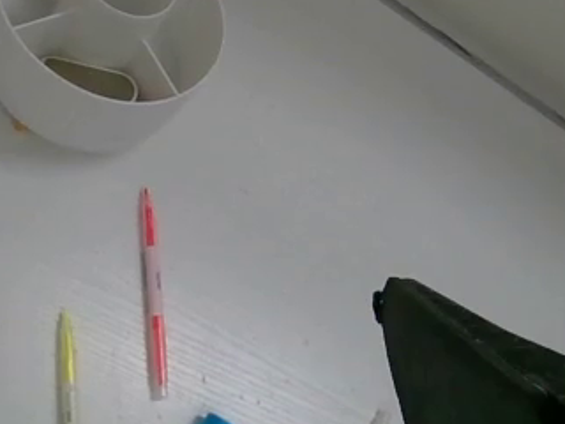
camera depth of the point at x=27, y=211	43.6 cm
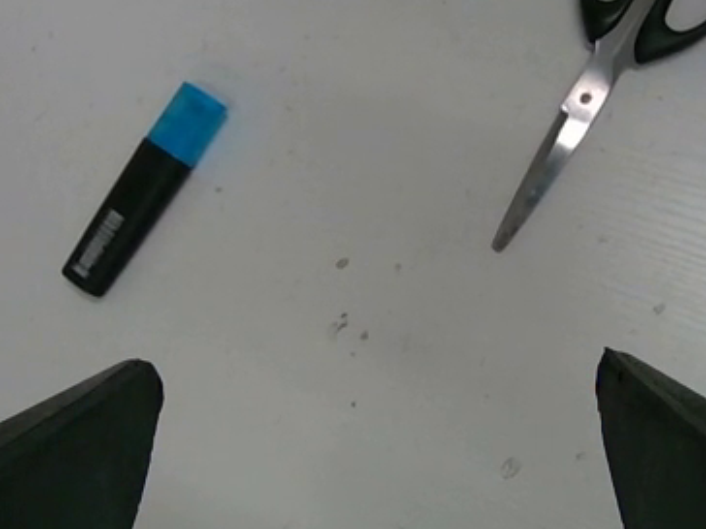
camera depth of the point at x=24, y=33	40.7 cm
